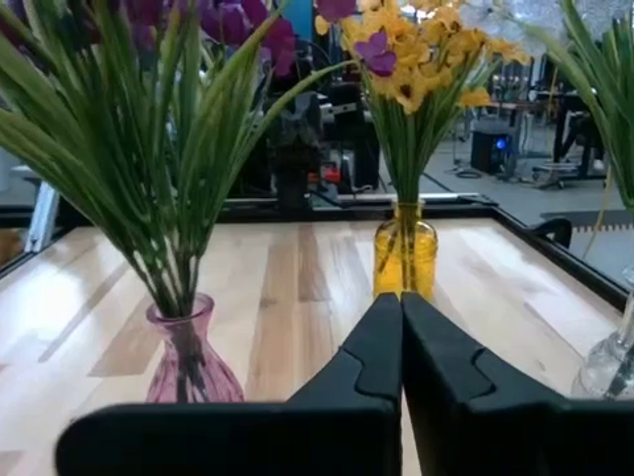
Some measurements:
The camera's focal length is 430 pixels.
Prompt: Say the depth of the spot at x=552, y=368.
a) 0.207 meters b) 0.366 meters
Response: b)

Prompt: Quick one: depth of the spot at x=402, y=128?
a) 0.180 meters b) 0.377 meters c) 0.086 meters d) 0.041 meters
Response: b)

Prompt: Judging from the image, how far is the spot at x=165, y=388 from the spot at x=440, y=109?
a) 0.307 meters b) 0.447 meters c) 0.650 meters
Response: a)

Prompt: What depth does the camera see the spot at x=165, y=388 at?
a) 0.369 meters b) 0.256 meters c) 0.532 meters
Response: b)

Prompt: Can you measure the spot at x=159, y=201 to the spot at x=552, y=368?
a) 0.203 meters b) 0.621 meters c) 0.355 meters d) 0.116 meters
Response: c)

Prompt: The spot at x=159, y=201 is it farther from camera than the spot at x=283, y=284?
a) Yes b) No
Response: b)

